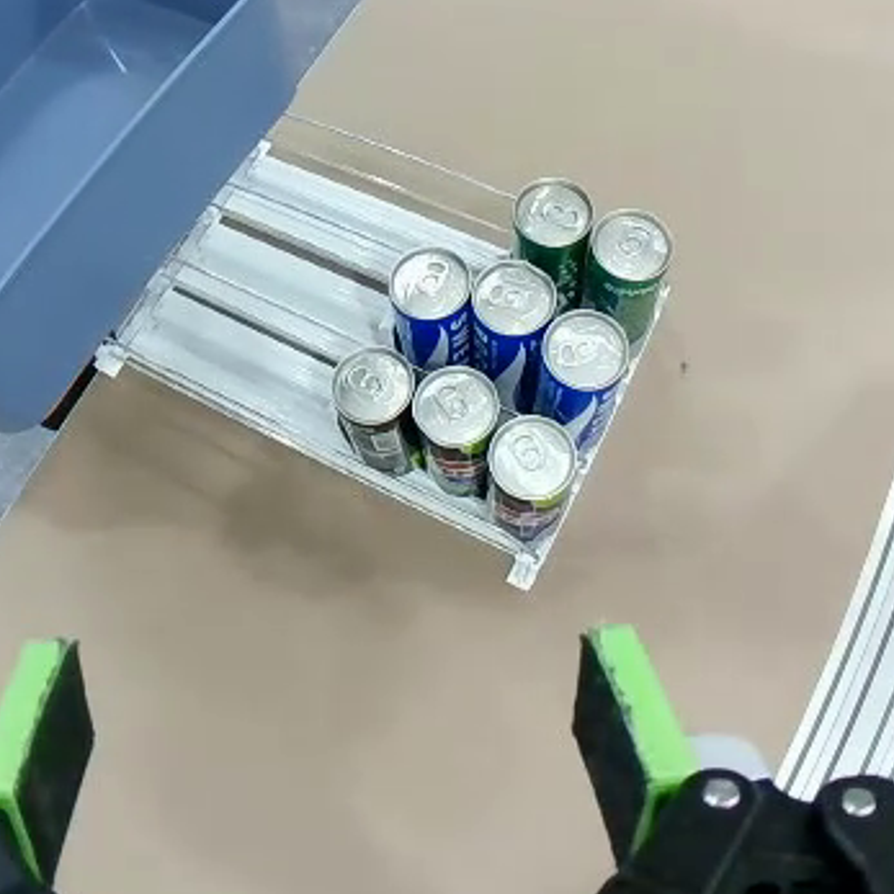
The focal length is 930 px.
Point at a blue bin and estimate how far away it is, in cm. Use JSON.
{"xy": [39, 135], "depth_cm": 57.4}
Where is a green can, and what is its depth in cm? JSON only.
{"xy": [629, 253], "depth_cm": 54.9}
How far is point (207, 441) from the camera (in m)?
0.696
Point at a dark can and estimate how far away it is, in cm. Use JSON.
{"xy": [583, 349], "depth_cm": 53.1}
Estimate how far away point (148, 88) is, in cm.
57.6
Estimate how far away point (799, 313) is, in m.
0.666
